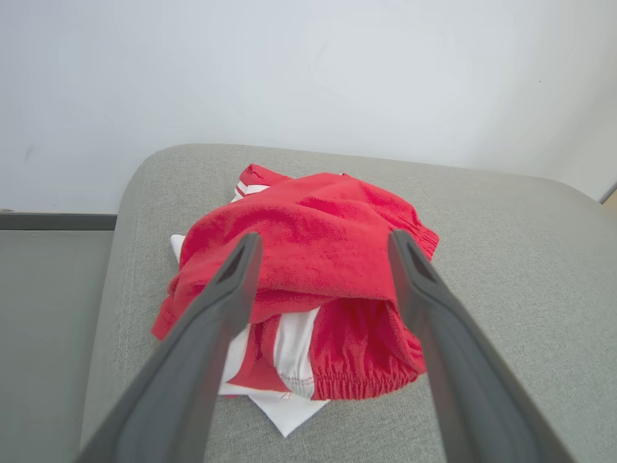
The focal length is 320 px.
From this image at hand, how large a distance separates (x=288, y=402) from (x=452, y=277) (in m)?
0.233

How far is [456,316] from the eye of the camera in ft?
0.238

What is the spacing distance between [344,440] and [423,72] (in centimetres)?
75.1

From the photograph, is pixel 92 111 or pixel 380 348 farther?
pixel 92 111

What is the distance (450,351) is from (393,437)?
7.18 inches

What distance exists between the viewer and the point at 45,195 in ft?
2.192

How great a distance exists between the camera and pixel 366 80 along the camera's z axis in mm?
699

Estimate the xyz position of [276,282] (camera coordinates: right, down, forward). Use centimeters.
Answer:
(-1.6, 2.5, 15.1)

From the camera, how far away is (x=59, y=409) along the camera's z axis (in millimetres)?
476

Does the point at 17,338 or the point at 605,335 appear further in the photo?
the point at 17,338

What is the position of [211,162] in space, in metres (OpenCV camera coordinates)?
(-0.136, -0.096, 0.449)

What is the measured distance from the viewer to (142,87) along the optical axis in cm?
60.1

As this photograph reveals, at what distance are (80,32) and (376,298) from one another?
2.168 feet

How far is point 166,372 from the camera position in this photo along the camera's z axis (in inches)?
2.41

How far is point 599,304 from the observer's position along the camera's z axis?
37.7cm

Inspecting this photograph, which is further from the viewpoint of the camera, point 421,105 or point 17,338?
point 421,105

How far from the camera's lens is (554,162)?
3.286 ft
